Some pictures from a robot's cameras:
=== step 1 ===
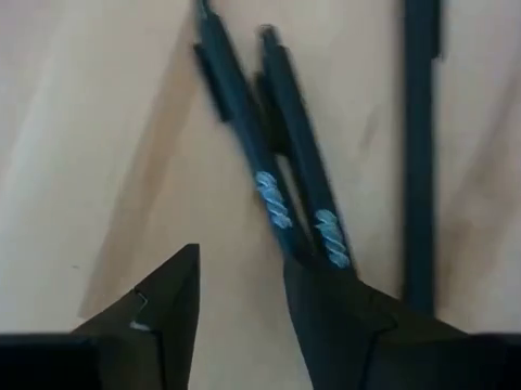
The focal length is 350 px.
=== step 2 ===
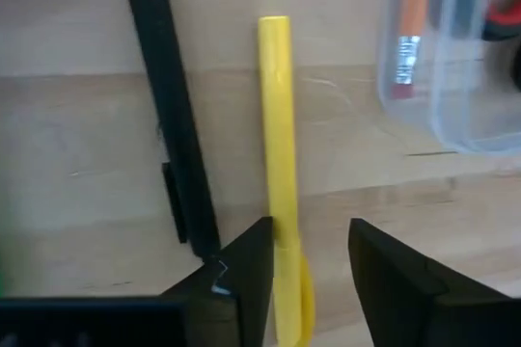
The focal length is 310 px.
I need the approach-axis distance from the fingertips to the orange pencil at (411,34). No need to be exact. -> 1 inch forward.
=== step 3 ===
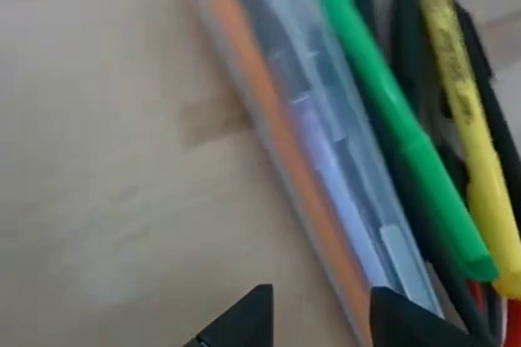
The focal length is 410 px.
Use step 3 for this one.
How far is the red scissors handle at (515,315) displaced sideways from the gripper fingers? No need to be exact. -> Best guess: 3 inches right.
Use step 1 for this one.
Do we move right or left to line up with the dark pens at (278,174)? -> Right, I think.
